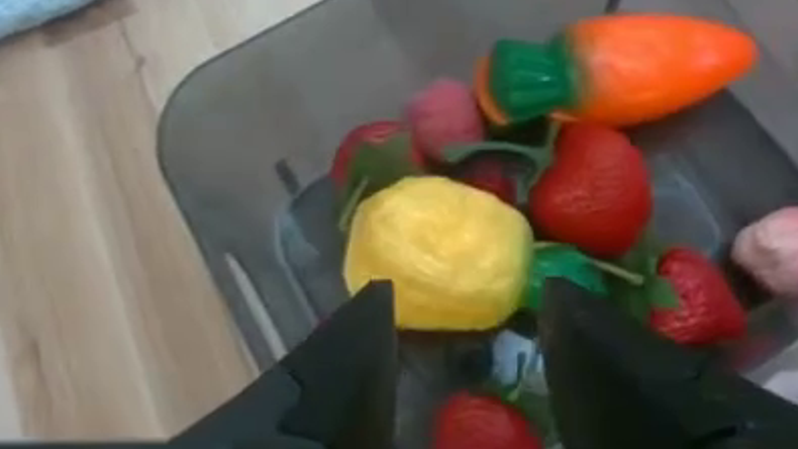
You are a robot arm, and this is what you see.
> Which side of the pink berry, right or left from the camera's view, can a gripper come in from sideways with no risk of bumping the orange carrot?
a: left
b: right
b
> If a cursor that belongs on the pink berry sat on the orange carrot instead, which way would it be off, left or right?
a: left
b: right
a
